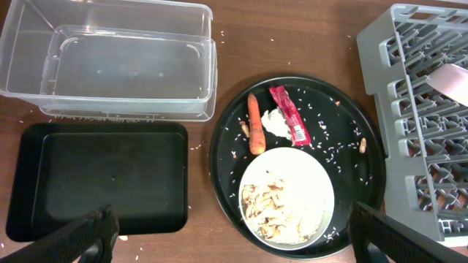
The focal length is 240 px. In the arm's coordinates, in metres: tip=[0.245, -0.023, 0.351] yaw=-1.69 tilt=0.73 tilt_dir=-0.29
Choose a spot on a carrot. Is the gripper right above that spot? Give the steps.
Carrot: at (257, 136)
Where the gripper would land: (204, 199)
Gap right in the picture ~ 0.095 m
Gap up in the picture ~ 0.117 m
Picture right, in the arm's axes = (cos(yaw), sin(yaw)) = (cos(-1.69), sin(-1.69)) = (-0.119, -0.993)
Picture up, in the arm's axes = (-sin(yaw), cos(yaw)) = (0.993, -0.119)
Move = gap right * picture right + gap up * picture up = 0.095 * (-0.119, -0.993) + 0.117 * (0.993, -0.119) = (0.105, -0.108) m
Target = tip + move = (0.245, -0.023) + (0.105, -0.108) = (0.350, -0.131) m
Distance to move = sqrt(0.105**2 + (-0.108)**2) = 0.151 m
Lined up (within 0.02 m)? 0.151 >= 0.02, so no
